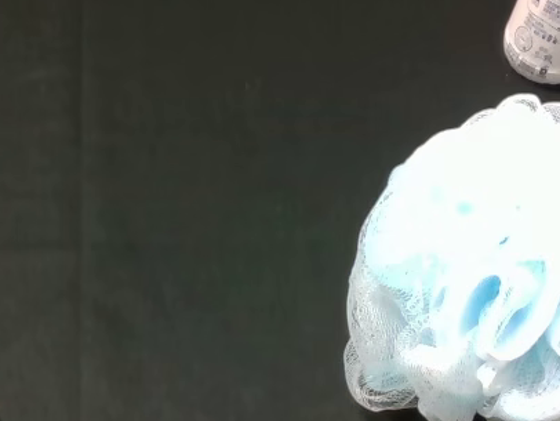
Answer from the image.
Prompt: i need the depth for the spot at 184,351
Give it in m. Number only.
Response: 0.373

Prompt: So how far away from us is the spot at 360,95 in this picture (m)? Number only.
Response: 0.468

Prompt: What depth would a depth sensor at the camera report for the spot at 513,302 (m)? Number only.
Response: 0.298

Prompt: What's the distance from my viewpoint to the spot at 200,309 (m)? Number only.
Response: 0.385

Prompt: Quick one: depth of the spot at 215,181 (m)? Number only.
Response: 0.427

Prompt: Straight-line distance, the spot at 360,95 to the spot at 215,181 (m)? Number only.
Response: 0.100

Prompt: Distance of the spot at 53,3 from the lens (m)? Number only.
Response: 0.485

Prompt: What is the Euclidean distance between the spot at 200,309 and the spot at 513,302 (m)? Number only.
Response: 0.148

